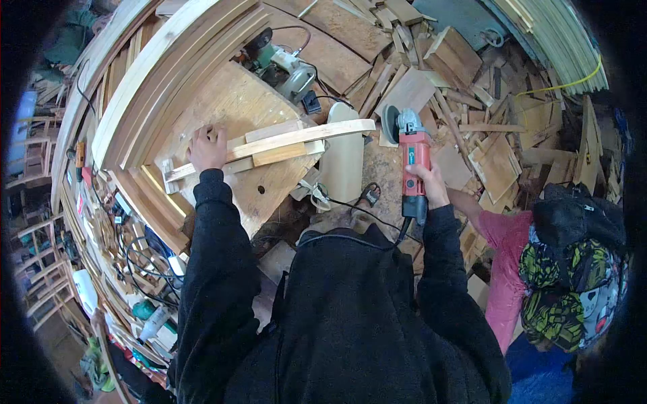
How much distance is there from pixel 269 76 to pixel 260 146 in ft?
1.70

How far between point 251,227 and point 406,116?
0.44 meters

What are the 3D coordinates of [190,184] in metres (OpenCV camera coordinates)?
(-0.350, -0.045, 0.463)

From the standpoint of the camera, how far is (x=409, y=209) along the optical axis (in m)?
0.40

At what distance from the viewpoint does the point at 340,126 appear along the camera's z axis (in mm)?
395

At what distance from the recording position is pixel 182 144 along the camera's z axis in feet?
1.45

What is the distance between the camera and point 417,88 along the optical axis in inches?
39.46

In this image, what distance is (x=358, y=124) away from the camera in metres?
0.40

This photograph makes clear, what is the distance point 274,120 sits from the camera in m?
0.43

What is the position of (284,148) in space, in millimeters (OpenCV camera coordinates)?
(-82, -108, 411)

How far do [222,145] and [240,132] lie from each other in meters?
0.07

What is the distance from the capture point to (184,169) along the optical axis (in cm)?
42.3

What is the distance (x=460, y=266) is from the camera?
0.33 m

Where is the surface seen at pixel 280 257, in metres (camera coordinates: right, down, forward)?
(-0.212, 0.274, 0.979)

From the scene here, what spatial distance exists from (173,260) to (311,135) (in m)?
0.50

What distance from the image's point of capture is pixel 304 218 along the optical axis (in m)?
1.25
